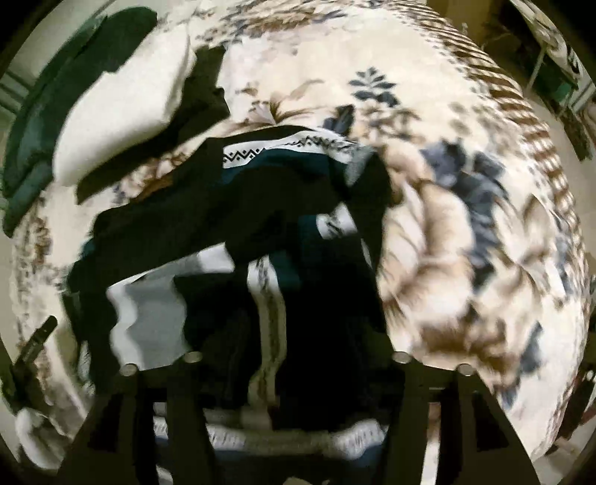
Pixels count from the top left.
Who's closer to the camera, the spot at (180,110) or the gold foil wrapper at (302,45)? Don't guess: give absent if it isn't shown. absent
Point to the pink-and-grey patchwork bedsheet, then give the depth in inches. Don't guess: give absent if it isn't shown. absent
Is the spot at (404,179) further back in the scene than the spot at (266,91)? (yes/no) no
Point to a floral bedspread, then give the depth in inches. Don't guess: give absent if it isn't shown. (465,223), 7 inches
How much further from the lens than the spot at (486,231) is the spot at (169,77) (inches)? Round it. 1 inch
